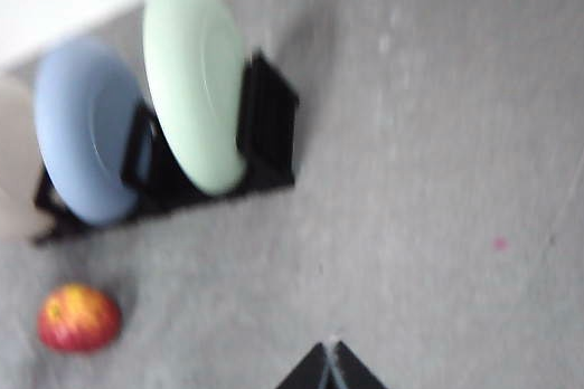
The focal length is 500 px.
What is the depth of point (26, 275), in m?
0.67
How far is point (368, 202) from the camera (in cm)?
46.6
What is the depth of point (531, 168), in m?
0.40
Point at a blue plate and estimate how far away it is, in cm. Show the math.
Position in the image: (86, 130)
Opposite edges: (82, 220), (91, 38)
Apparent span = √((91 - 82)² + (220 - 38)²) = 182 px
True span ≈ 17.3 cm
Depth = focal length × true span / apparent span = 500 × 17.3 / 182 = 47.5 cm
